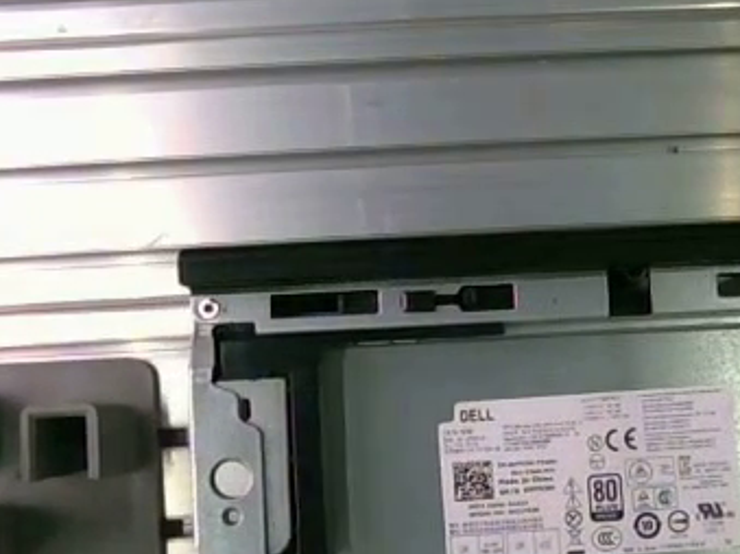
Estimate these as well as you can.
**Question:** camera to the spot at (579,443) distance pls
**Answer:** 21.6 cm from the camera.

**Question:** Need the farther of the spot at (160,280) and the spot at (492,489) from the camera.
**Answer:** The spot at (160,280) is further away.

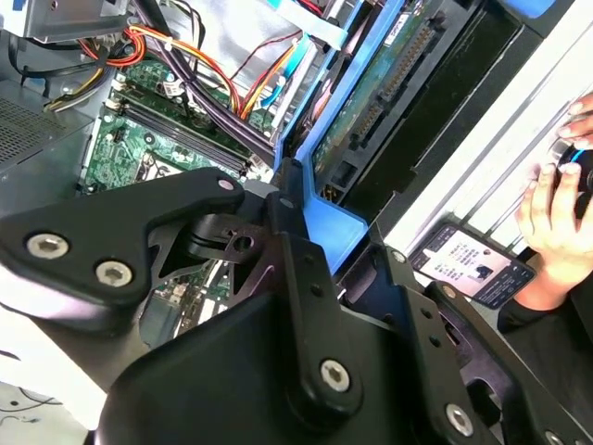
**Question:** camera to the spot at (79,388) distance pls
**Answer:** 6.2 cm from the camera.

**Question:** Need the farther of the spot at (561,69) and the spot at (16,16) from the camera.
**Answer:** The spot at (561,69) is further away.

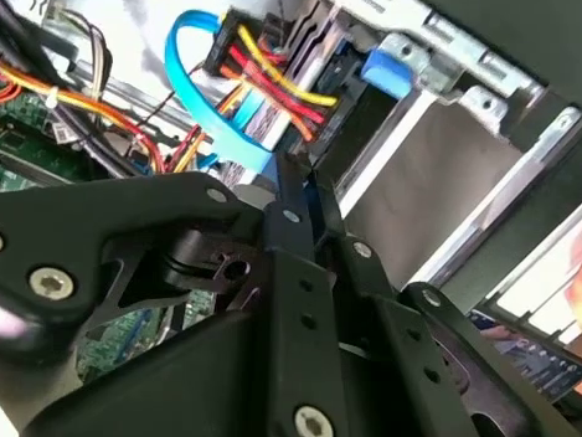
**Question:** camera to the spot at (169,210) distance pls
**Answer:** 10.0 cm from the camera.

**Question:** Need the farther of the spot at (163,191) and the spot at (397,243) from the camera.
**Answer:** The spot at (397,243) is further away.

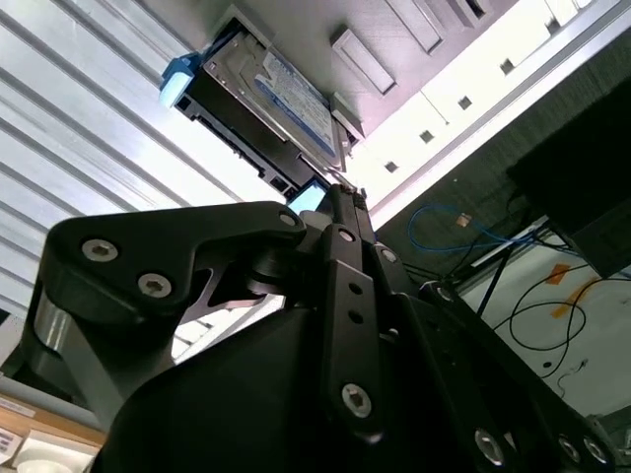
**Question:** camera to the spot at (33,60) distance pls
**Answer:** 29.4 cm from the camera.

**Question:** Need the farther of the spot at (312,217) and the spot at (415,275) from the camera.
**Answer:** The spot at (415,275) is further away.

